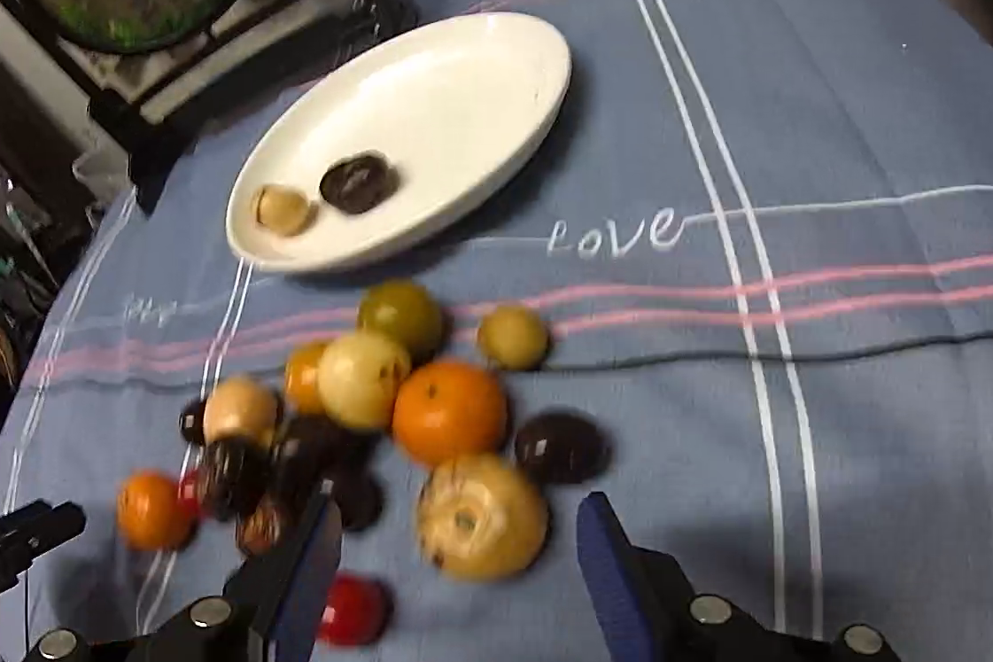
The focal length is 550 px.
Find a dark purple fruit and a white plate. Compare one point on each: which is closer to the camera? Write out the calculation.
Dark purple fruit: at (559, 447), depth ≈ 18.3 cm
White plate: at (461, 98), depth ≈ 34.6 cm
Depths: 18.3 < 34.6
Closer: dark purple fruit
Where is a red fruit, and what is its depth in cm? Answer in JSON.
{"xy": [358, 603], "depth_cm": 18.8}
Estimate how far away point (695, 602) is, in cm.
7.5
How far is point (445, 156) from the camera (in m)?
0.32
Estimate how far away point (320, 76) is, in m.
0.50
